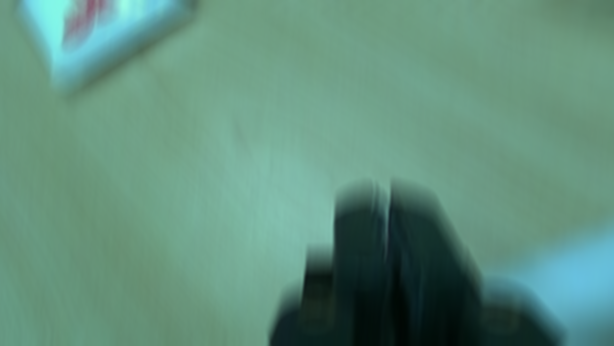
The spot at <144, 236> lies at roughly 5.8 inches from the camera.
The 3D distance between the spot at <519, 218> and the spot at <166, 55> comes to 5.5 inches.
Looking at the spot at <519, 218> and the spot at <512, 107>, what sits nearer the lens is the spot at <519, 218>.
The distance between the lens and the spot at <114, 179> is 6.3 inches.
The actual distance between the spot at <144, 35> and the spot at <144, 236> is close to 3.5 inches.
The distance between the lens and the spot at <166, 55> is 7.4 inches.
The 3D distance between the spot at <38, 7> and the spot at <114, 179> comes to 3.2 inches.
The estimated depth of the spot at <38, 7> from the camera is 7.5 inches.
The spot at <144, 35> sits 7.7 inches from the camera.
